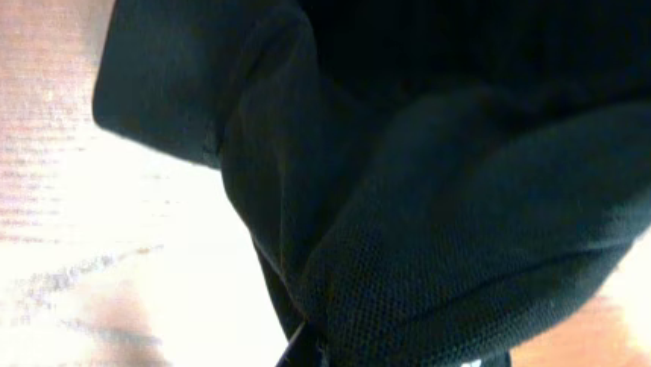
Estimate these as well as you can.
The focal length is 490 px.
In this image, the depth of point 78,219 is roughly 25.7 centimeters.
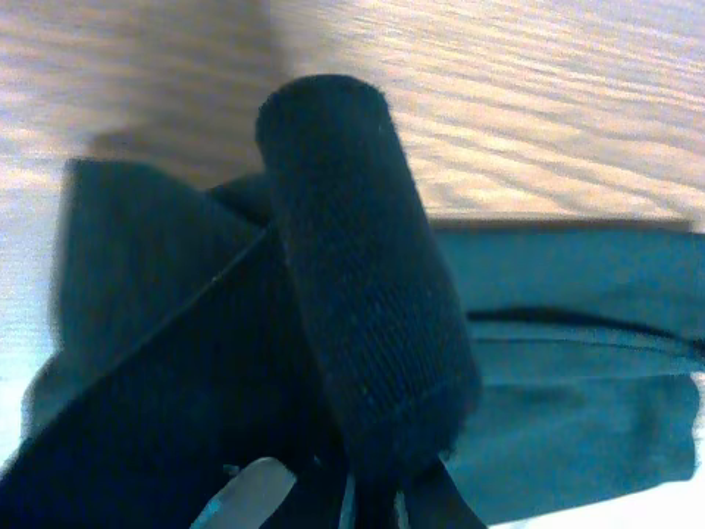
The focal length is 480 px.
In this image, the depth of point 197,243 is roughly 21.2 centimeters.
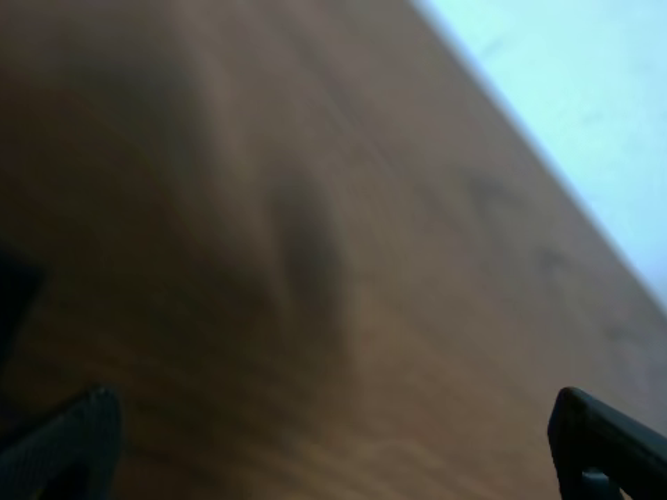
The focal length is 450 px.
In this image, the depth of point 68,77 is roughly 13.7 centimeters.
